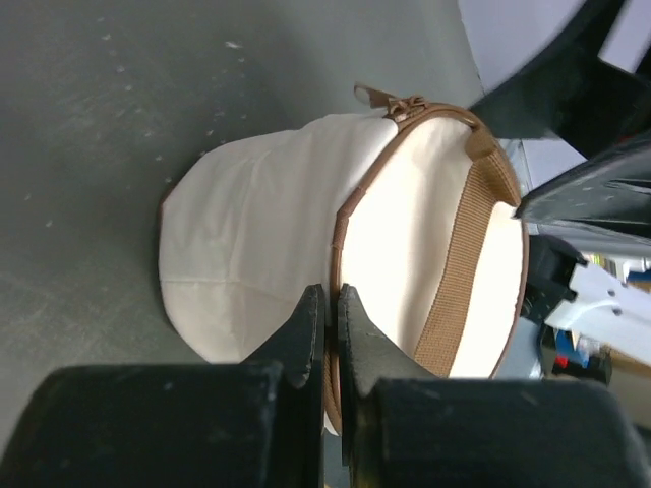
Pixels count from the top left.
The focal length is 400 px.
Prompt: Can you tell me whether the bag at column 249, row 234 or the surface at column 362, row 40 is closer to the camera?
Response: The bag at column 249, row 234

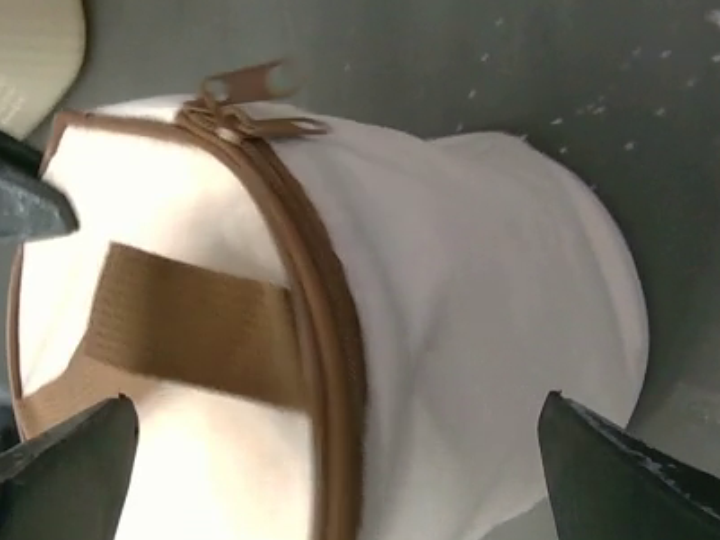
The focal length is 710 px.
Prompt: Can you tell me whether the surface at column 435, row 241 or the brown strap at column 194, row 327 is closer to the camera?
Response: The brown strap at column 194, row 327

